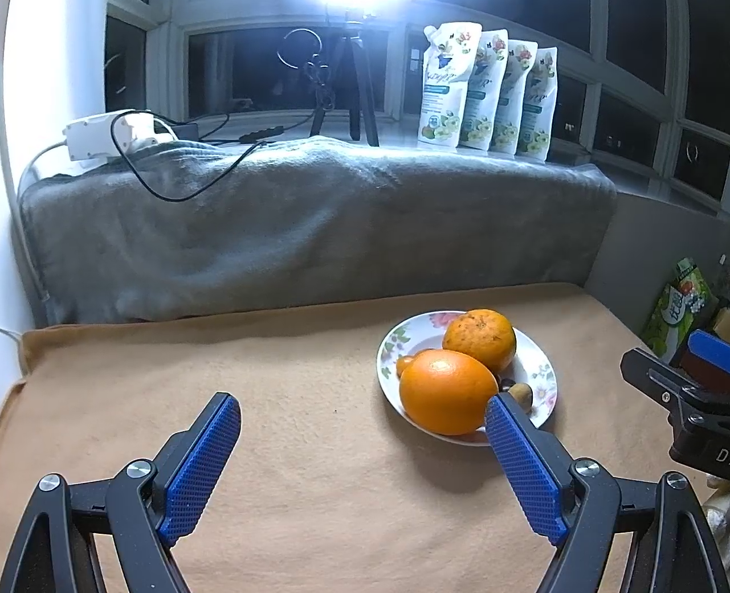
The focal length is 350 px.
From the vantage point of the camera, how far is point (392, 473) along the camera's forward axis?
0.255 metres

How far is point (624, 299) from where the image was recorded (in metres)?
0.595

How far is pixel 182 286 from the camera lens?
345mm

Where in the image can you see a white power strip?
[102,136]

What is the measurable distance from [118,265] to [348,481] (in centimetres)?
33.8

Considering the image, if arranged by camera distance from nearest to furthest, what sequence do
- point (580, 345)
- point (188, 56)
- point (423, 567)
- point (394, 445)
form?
point (423, 567)
point (394, 445)
point (580, 345)
point (188, 56)

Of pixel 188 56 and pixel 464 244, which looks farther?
pixel 188 56

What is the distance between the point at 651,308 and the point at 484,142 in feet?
1.945

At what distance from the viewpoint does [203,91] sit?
893 millimetres

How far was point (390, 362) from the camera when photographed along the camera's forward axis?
13.16 inches

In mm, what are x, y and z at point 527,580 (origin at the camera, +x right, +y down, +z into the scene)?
(116, 201, 167)

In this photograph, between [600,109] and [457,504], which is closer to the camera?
[457,504]

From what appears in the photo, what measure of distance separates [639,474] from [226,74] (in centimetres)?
130.1

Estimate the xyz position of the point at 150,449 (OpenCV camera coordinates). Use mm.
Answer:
(-189, 135, 246)

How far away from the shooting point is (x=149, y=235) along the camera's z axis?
1.047ft

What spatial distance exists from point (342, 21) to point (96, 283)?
3.285 feet

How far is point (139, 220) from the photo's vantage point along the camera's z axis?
1.021 ft

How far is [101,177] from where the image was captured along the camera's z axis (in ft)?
0.967
